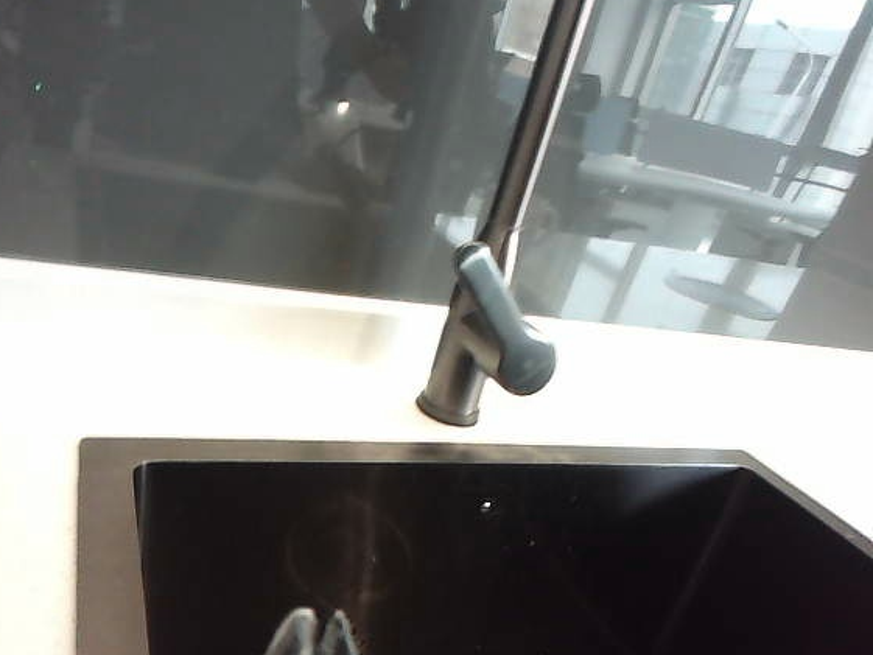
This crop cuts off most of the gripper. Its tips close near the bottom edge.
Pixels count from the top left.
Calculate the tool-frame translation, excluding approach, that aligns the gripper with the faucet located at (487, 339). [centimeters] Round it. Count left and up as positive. [-7, -12]
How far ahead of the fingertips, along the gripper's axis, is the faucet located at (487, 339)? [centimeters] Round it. 33
